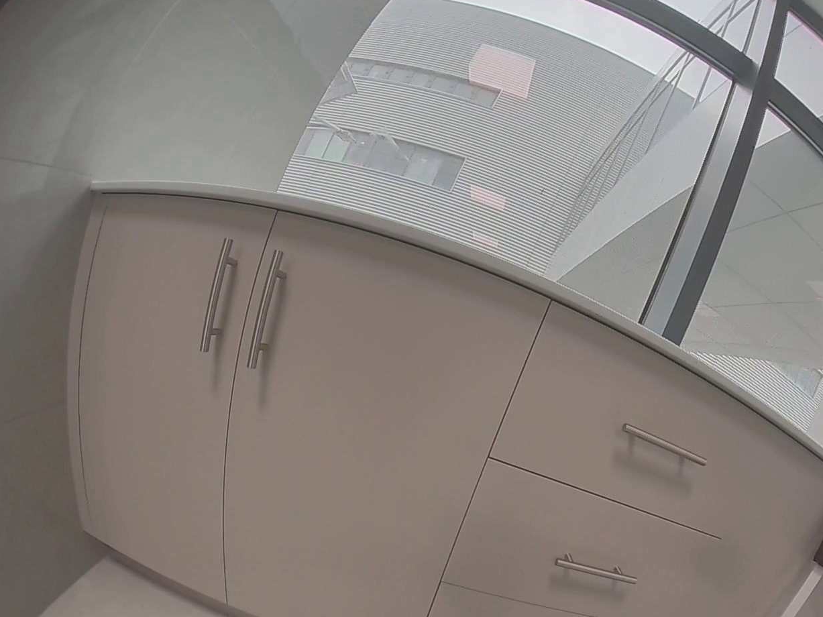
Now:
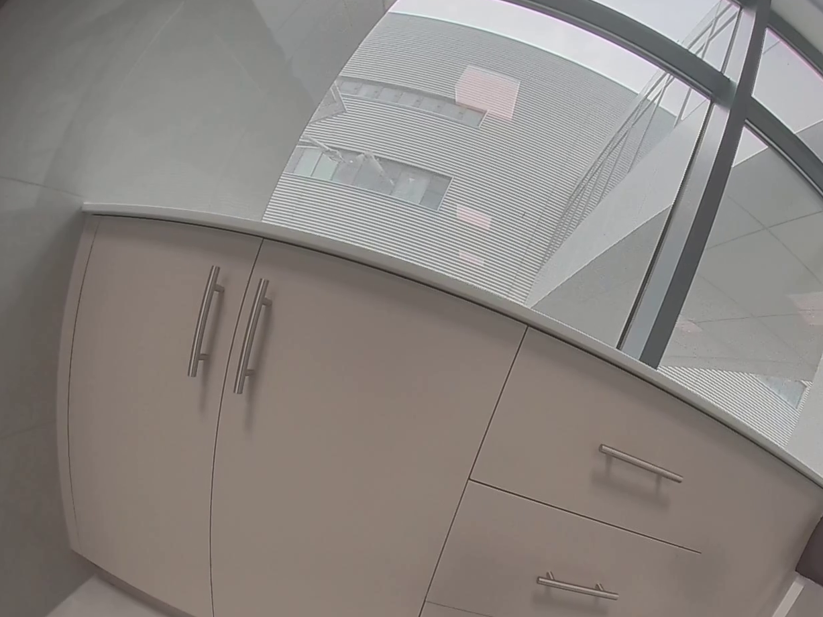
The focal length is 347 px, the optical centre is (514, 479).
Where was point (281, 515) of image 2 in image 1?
[295, 493]
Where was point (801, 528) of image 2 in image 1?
[821, 517]
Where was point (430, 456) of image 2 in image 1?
[449, 432]
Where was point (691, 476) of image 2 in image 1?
[714, 459]
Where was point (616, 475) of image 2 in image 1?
[638, 455]
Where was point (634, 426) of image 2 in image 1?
[658, 405]
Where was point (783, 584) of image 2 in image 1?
[800, 573]
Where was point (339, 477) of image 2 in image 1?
[355, 454]
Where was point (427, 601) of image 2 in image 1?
[443, 581]
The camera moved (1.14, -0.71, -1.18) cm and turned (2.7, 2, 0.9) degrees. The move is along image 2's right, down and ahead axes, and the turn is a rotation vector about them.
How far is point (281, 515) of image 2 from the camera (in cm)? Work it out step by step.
Match in image 1: (295, 493)
Lens distortion: too large to triangulate
Depth ≈ 45.4 cm
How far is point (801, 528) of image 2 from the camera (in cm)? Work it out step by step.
Match in image 1: (821, 517)
Lens distortion: too large to triangulate
Depth ≈ 62.0 cm
